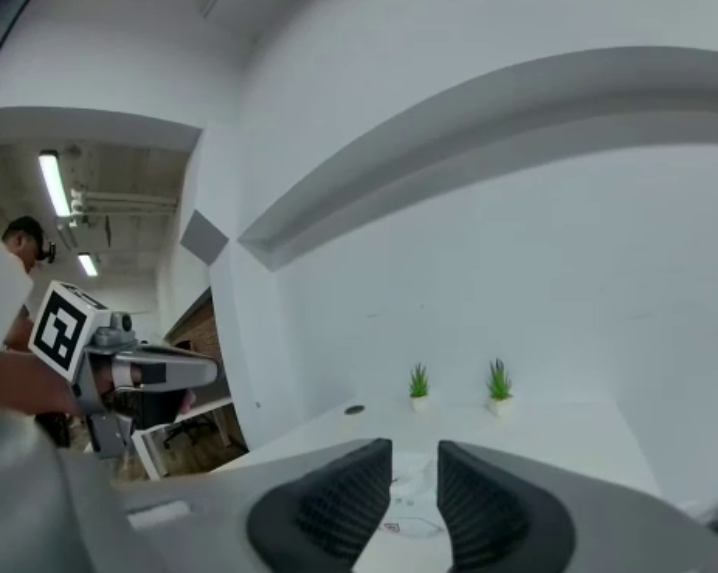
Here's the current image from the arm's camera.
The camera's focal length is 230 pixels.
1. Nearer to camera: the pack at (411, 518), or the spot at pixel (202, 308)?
the pack at (411, 518)
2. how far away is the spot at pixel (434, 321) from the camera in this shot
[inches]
23.6 inches
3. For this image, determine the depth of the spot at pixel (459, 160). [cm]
55.9 centimeters
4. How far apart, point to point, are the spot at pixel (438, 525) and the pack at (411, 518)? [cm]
3.5 centimeters
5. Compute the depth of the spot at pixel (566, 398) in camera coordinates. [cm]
35.7 centimeters
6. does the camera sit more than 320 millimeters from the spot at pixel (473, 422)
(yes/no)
yes
